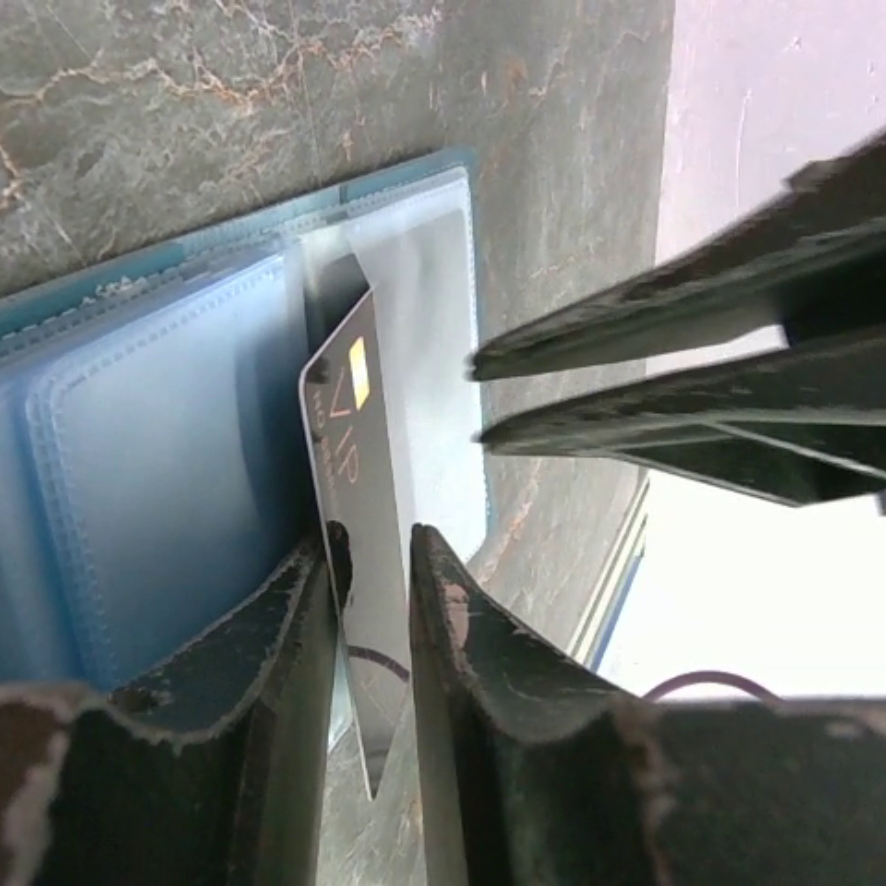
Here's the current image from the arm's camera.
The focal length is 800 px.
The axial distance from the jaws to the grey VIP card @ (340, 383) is 1.2cm.
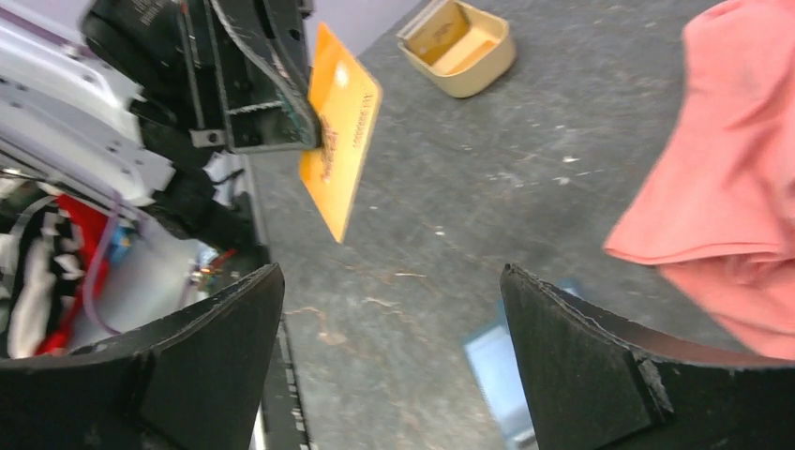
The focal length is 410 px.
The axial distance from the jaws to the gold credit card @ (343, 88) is 6.6cm.
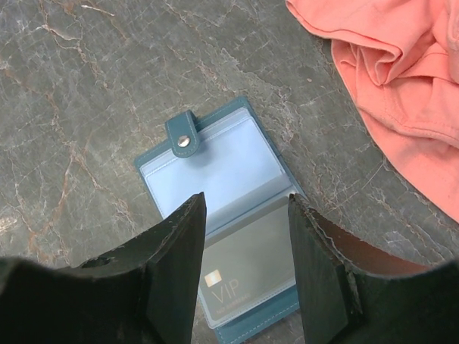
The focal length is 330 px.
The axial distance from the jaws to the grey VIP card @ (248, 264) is 0.9cm.
